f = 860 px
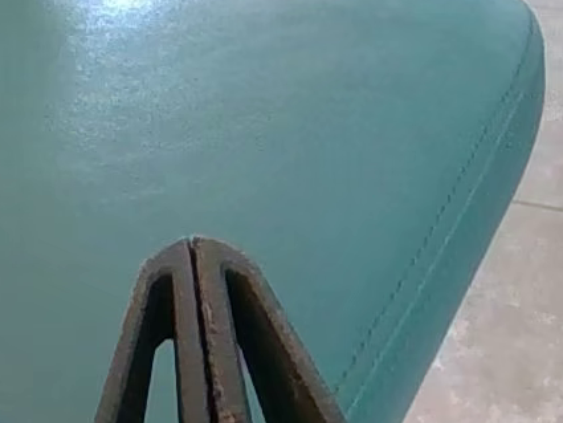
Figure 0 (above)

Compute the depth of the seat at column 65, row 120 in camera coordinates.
26.8 centimeters
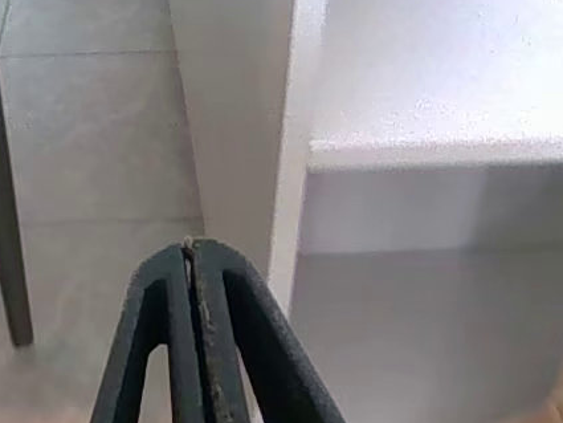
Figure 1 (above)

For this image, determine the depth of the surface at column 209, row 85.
99.5 centimeters
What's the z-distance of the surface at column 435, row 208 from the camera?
103.1 centimeters
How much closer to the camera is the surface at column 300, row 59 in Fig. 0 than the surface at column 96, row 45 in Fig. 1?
146.8 centimeters
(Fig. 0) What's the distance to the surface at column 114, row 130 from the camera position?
26.1 centimeters
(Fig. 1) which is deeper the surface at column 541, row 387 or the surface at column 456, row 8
The surface at column 541, row 387
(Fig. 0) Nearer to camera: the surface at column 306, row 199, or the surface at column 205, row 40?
The surface at column 306, row 199
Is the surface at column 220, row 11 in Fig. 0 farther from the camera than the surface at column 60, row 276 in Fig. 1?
No
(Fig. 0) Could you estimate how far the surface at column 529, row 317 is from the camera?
105.4 centimeters
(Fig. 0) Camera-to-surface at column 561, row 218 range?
119.6 centimeters
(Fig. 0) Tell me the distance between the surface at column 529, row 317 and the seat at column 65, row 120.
87.5 centimeters
